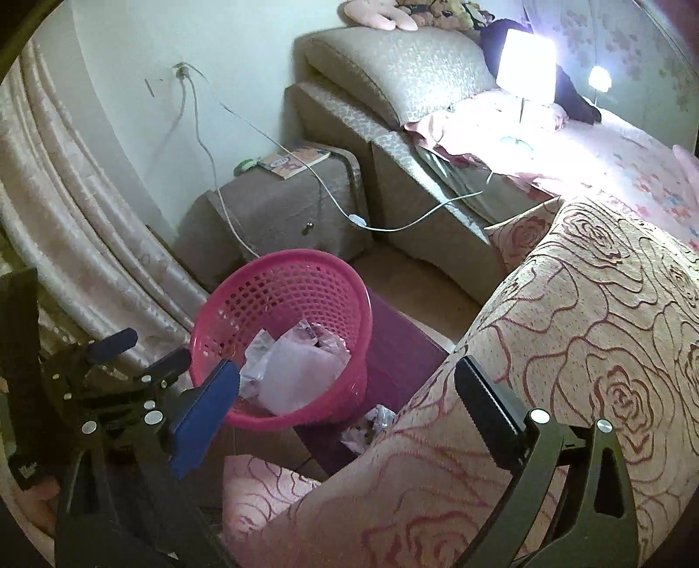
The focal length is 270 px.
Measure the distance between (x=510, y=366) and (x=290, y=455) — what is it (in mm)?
736

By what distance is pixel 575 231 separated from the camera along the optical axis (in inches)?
6.63

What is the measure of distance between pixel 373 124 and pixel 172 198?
752mm

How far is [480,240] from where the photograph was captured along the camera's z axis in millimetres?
634

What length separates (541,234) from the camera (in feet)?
0.875

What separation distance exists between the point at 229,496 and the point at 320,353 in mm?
165

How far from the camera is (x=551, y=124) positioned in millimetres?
622

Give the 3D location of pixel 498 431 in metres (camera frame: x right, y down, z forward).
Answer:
(0.048, 0.046, 0.067)

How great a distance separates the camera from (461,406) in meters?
0.121

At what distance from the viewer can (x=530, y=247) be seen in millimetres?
290

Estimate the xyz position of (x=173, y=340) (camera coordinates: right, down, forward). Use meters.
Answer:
(-0.446, 0.135, 0.579)

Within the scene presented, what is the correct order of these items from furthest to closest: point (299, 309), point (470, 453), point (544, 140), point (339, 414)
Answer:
1. point (544, 140)
2. point (299, 309)
3. point (339, 414)
4. point (470, 453)

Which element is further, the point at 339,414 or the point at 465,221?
the point at 465,221

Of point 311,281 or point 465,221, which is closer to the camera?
point 311,281

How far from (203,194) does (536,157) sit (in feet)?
3.642

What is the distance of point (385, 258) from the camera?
1.038m

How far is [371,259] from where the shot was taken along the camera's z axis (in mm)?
1051
